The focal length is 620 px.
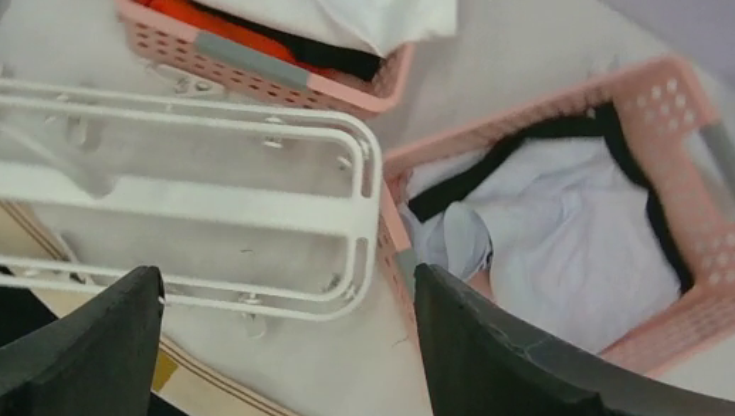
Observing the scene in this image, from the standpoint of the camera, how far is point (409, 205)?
0.49 meters

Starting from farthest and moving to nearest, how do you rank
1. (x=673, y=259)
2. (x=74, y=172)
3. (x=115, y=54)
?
(x=673, y=259) → (x=115, y=54) → (x=74, y=172)

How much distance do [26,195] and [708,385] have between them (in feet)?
1.85

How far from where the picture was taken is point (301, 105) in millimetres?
475

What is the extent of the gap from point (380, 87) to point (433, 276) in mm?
355

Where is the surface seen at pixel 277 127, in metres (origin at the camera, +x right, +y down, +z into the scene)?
(-0.060, -0.054, 0.403)

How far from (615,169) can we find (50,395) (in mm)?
558

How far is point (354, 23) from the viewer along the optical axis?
0.46 m

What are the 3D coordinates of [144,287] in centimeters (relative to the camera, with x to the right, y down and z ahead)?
(-4.7, 1.7, 12.3)

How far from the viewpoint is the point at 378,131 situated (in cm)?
51.4

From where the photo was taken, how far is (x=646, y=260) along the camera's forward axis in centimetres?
55.8

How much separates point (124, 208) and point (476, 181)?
0.922ft

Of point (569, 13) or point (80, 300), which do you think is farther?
point (569, 13)

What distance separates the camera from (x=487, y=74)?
564 mm

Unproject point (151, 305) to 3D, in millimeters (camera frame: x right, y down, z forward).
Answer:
(-48, 22, 132)

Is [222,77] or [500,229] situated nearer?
[222,77]

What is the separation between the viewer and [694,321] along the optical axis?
20.24 inches

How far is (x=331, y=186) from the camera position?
489 mm

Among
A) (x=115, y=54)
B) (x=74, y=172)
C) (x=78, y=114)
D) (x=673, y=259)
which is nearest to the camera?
(x=74, y=172)

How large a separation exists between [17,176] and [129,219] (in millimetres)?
86

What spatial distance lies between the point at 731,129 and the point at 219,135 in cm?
50.0

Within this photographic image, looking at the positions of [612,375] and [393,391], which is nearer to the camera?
[612,375]

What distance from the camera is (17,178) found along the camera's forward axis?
14.41 inches
